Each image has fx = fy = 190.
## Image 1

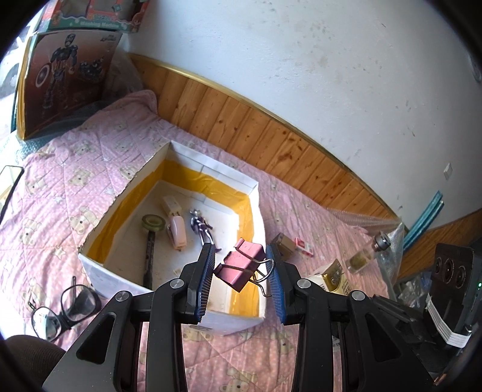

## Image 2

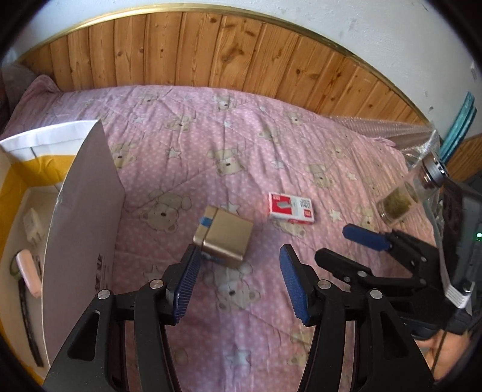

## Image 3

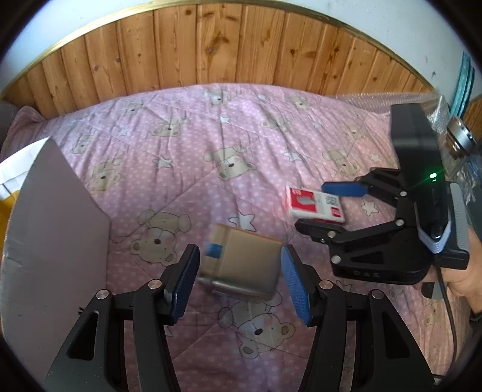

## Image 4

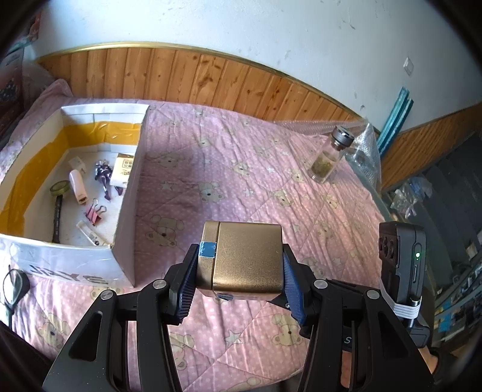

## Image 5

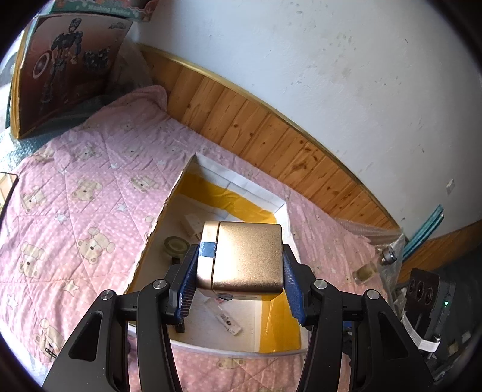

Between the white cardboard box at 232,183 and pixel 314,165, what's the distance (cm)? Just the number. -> 47.0
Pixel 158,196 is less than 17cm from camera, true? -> No.
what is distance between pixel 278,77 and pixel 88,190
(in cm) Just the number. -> 64.7
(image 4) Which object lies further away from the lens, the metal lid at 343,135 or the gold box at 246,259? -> metal lid
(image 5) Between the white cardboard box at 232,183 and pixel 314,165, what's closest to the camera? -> white cardboard box at 232,183
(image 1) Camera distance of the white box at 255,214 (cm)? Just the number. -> 36.5
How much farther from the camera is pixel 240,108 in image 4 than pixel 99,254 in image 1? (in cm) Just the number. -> 49.5
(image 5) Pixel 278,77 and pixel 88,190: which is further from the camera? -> pixel 278,77
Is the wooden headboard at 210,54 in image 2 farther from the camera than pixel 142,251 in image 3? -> Yes.
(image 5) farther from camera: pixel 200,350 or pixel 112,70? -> pixel 112,70
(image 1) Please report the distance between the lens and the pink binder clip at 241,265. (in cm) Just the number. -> 11.3
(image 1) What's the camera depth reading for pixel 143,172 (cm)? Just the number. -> 28.0
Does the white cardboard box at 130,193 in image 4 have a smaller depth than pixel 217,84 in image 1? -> Yes.
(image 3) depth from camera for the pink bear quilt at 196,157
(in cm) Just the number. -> 23.5
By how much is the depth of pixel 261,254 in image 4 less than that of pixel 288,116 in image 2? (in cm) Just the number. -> 31.7
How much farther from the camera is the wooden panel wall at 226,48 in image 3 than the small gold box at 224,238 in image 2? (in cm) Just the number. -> 12.9
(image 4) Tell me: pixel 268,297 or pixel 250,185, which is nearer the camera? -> pixel 268,297
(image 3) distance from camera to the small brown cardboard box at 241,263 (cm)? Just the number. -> 11.3
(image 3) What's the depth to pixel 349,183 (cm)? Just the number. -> 18.4
